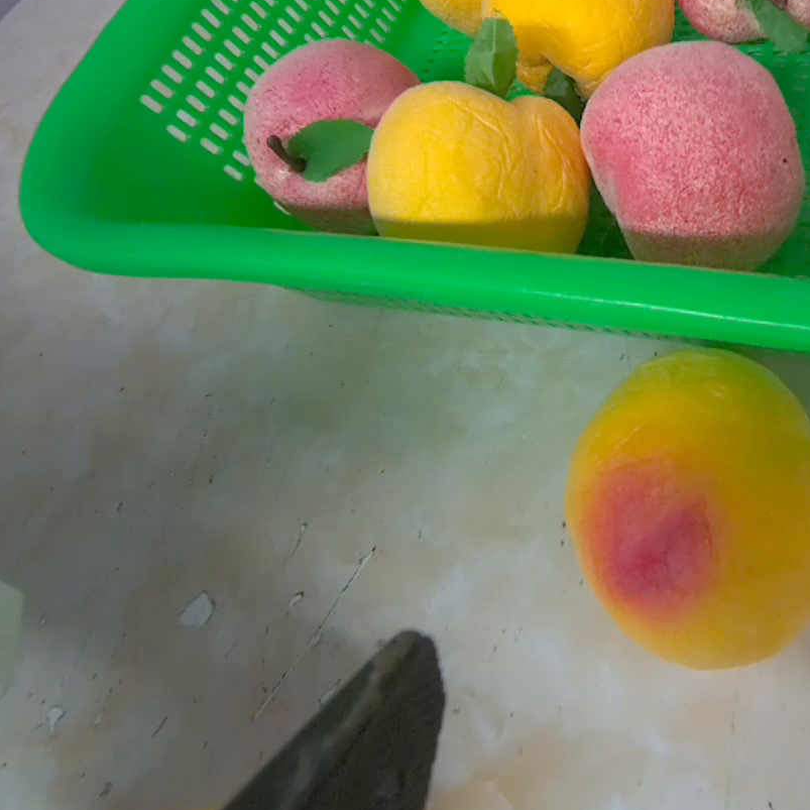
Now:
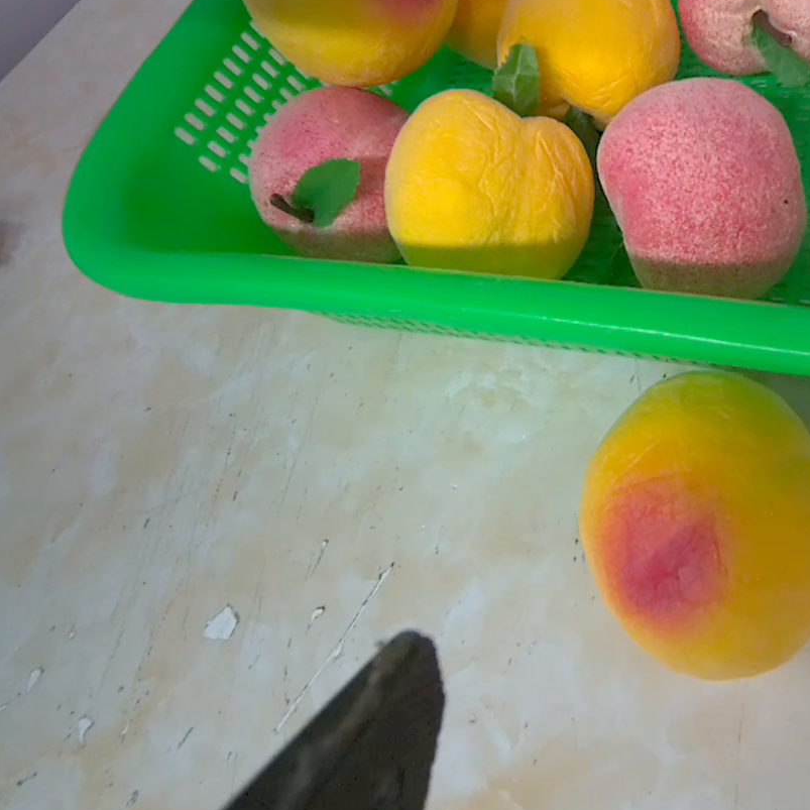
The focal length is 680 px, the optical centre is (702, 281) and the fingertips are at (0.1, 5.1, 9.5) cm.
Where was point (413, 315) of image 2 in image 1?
[393, 290]
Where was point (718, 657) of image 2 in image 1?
[710, 645]
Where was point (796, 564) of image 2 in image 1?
[791, 549]
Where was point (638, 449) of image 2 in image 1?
[625, 430]
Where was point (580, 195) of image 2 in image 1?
[566, 166]
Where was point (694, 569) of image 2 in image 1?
[685, 555]
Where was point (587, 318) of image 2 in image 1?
[574, 291]
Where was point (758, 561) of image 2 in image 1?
[751, 546]
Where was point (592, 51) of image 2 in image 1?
[578, 9]
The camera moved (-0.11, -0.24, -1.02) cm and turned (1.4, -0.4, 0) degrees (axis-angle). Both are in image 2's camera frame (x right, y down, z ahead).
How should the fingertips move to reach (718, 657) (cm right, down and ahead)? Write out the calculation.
In image 1: (710, 645)
Lens distortion: small, but non-square pixels can throw off triangulation
Depth ≈ 16.9 cm
Right of the camera ≈ 0.4 cm
Down from the camera ≈ 8.7 cm
Offset = (right, down, depth) - fingertips = (0.4, 8.7, 16.9) - (0.1, 5.1, 9.5) = (0.3, 3.6, 7.4) cm
Between the fingers? no
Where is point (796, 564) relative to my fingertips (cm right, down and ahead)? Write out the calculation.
In image 1: (791, 549)
Lens distortion: small
With the camera's turn undone = (791, 549) rotated by (-1.4, 0.4, 0) degrees = (797, 569)
Disparity in y = 569 - 564 = 5 px, too small to triangulate
Depth ≈ 17.3 cm
Right of the camera ≈ 2.4 cm
Down from the camera ≈ 6.7 cm
Offset = (right, down, depth) - fingertips = (2.4, 6.7, 17.3) - (0.1, 5.1, 9.5) = (2.3, 1.6, 7.8) cm
Between the fingers? no
